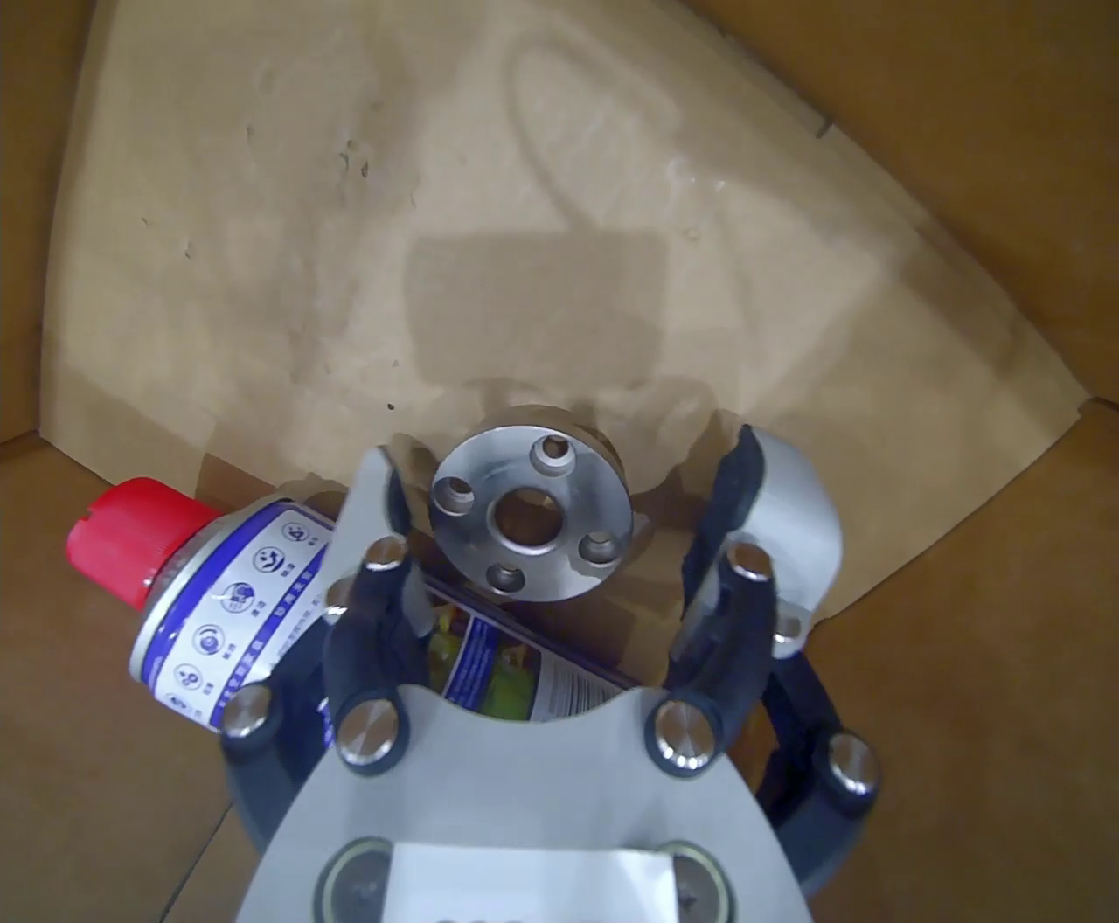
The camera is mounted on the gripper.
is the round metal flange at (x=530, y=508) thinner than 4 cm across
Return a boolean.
false
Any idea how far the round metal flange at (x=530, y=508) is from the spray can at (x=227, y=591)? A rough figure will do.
8 cm
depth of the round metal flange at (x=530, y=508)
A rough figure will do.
12 cm
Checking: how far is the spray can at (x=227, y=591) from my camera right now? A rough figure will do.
10 cm
